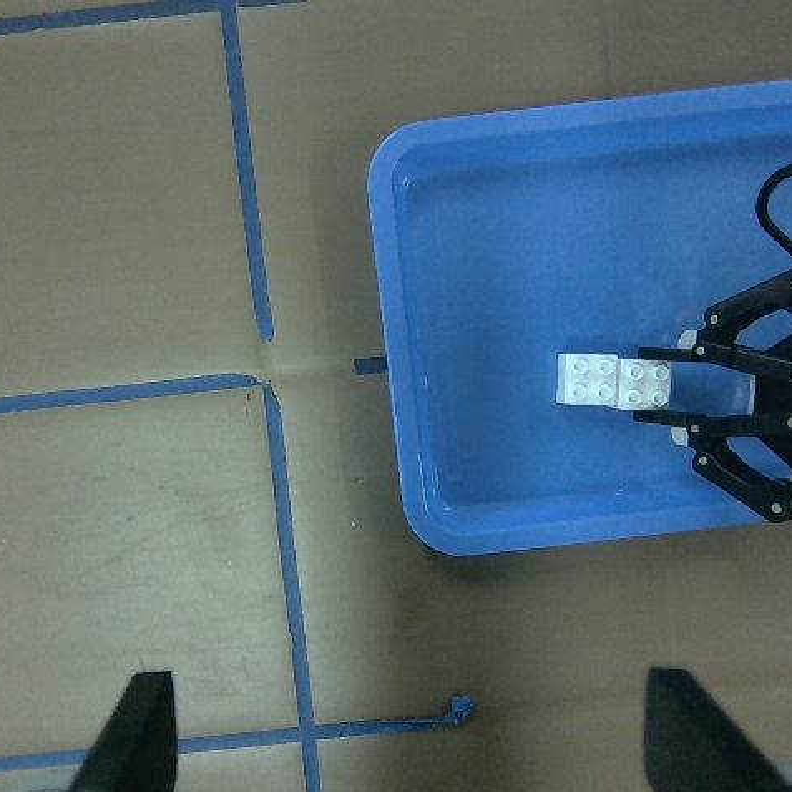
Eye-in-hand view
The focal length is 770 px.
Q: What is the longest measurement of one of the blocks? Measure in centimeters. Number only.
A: 6.9
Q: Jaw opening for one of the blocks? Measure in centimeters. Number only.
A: 3.3
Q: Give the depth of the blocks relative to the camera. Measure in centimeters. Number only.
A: 48.1
